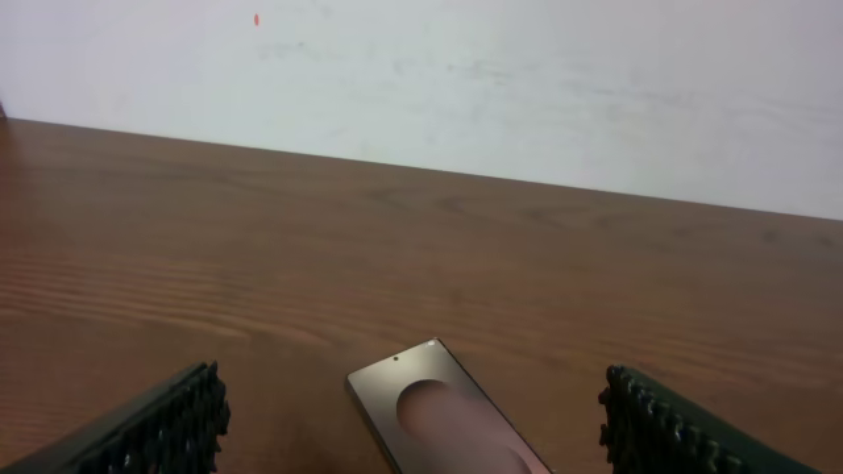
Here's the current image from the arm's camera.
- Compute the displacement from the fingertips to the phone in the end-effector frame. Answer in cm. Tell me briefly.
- 1.2 centimeters to the right, 14.9 centimeters down and 11.1 centimeters forward.
